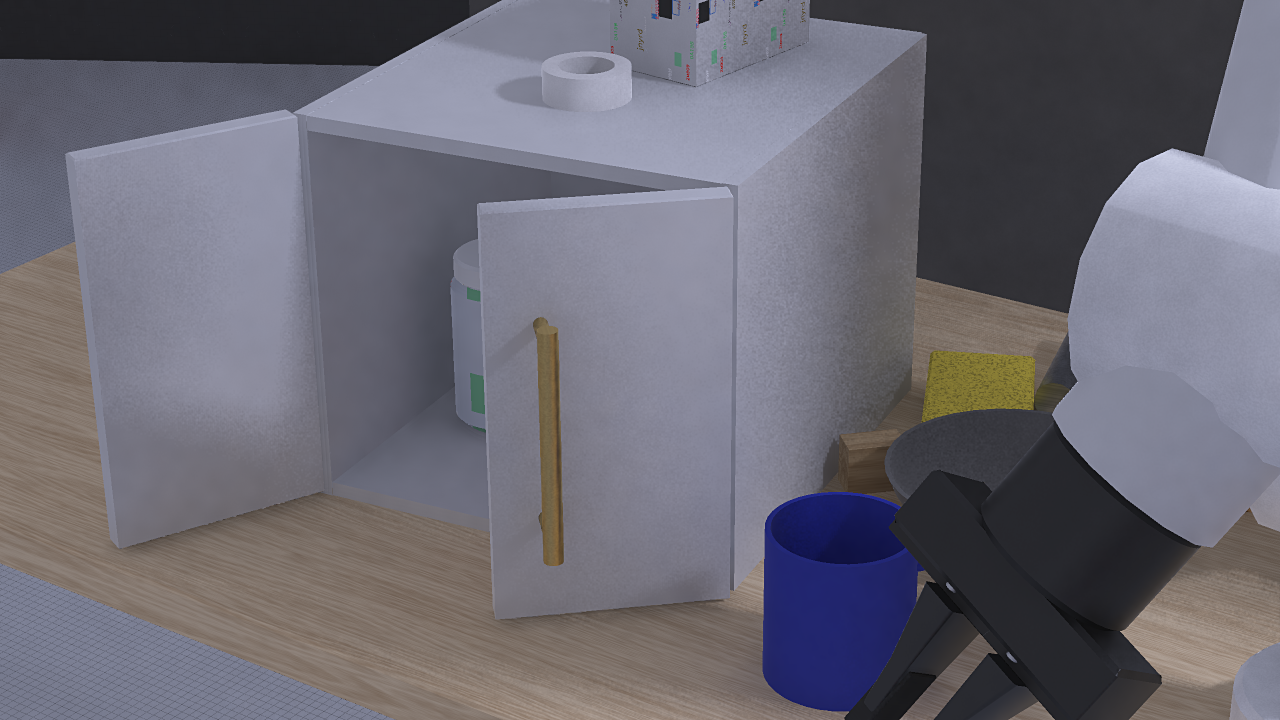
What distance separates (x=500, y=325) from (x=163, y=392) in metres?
0.24

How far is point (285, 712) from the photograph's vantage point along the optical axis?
8.651ft

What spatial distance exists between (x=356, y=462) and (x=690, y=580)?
0.25m

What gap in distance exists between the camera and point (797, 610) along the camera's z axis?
1195mm

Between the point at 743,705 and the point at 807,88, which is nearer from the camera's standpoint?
the point at 743,705

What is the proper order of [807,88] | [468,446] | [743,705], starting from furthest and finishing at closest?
[468,446] > [807,88] > [743,705]

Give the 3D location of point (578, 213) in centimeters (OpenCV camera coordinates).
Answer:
(-3.1, -7.4, 119.8)

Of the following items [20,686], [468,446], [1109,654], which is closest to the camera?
[1109,654]

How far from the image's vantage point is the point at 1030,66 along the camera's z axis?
1857 mm

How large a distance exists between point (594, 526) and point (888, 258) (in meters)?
0.30

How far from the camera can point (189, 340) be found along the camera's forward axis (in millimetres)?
1339

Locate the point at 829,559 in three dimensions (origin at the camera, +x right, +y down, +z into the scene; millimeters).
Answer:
(100, 106, 1260)

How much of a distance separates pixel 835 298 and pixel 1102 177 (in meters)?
0.54

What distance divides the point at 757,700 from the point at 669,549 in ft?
0.36

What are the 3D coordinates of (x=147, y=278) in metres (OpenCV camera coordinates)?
(-0.271, -0.045, 1.311)

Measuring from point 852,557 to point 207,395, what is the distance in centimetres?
38.2

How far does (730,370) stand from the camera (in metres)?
1.25

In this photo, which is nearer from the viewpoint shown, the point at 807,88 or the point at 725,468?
the point at 725,468

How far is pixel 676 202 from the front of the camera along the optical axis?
1.20 metres

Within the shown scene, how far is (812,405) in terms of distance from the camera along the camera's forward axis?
4.537 ft

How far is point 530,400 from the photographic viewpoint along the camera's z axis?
4.059 feet

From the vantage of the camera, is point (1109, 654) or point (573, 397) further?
point (573, 397)

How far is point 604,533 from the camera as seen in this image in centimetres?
127.8
